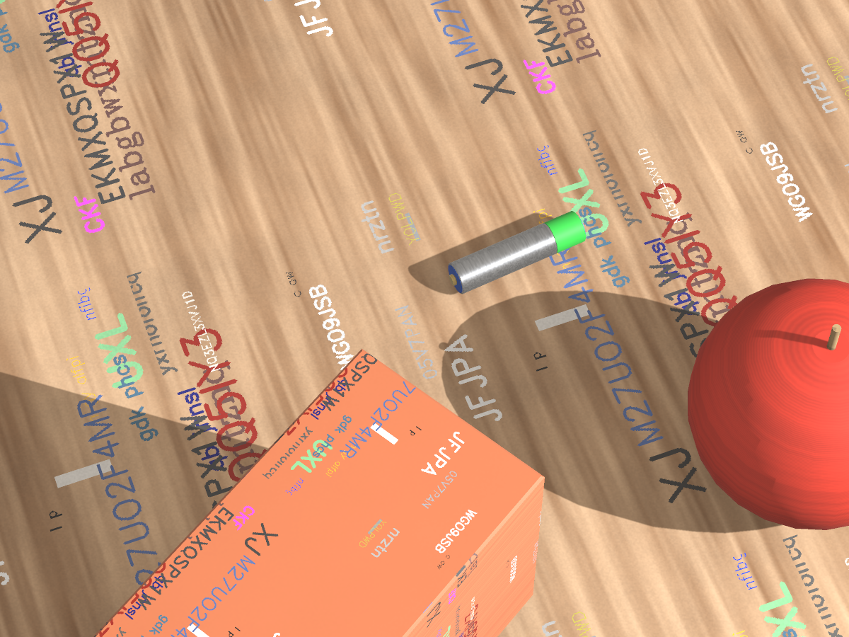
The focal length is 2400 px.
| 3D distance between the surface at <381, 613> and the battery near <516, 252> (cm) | 17 |
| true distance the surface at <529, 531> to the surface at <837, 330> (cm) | 10 |
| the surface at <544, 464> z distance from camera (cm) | 72 |
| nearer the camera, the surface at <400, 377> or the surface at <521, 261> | surface at <400, 377> |
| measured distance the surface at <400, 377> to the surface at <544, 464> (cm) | 9 |
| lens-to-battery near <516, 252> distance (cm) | 75 |
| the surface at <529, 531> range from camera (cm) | 65 |
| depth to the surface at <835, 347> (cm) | 67 |
